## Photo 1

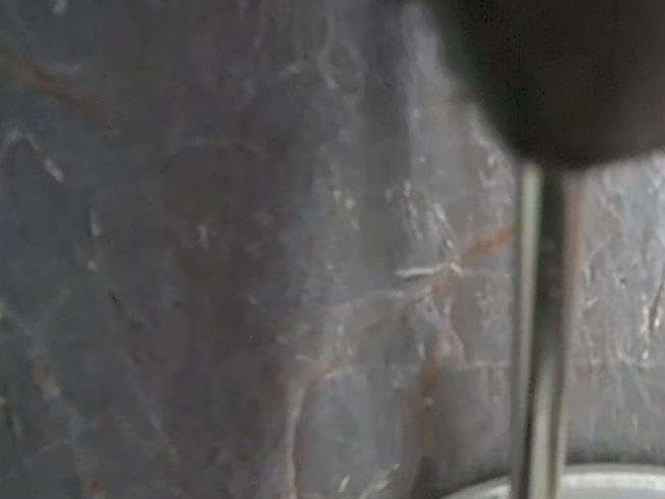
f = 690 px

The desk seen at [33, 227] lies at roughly 0.113 metres from the camera.
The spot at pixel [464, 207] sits 0.092 metres from the camera.
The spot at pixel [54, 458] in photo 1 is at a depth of 0.115 metres.
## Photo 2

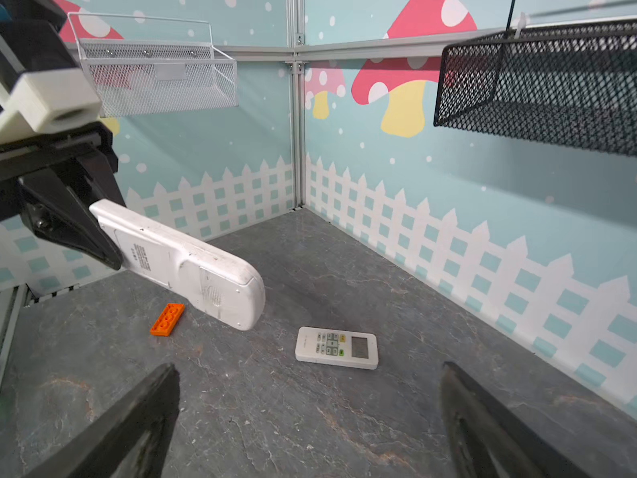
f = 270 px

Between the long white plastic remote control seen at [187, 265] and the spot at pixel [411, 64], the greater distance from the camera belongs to the spot at pixel [411, 64].
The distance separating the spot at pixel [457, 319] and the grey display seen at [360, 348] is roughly 0.207 metres.
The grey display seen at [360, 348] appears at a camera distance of 0.448 metres.
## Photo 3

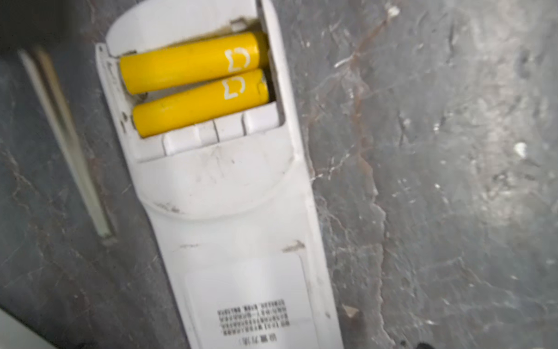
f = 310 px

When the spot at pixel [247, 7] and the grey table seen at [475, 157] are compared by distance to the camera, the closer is the spot at pixel [247, 7].
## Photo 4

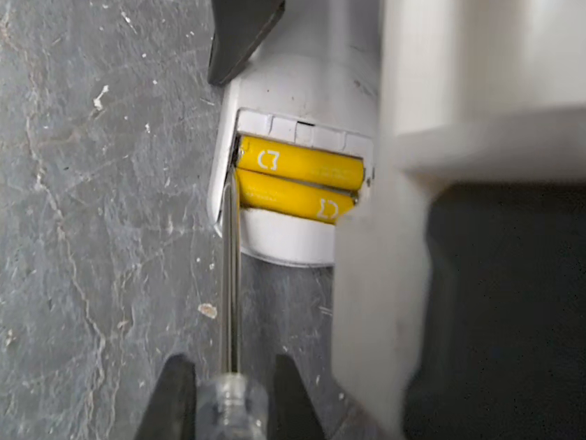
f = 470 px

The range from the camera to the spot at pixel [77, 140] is 0.146 metres.
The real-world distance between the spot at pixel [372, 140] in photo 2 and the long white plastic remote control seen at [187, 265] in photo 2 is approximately 0.571 metres.
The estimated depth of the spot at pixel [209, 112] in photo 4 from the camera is 0.161 metres.
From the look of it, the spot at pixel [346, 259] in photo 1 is 0.098 metres from the camera.
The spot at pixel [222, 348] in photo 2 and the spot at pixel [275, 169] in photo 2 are 0.554 metres apart.
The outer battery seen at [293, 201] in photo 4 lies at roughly 0.156 metres from the camera.
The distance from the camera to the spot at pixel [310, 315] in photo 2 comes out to 0.524 metres.
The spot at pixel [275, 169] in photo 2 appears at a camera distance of 0.861 metres.
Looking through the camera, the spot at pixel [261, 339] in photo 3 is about 0.108 metres away.
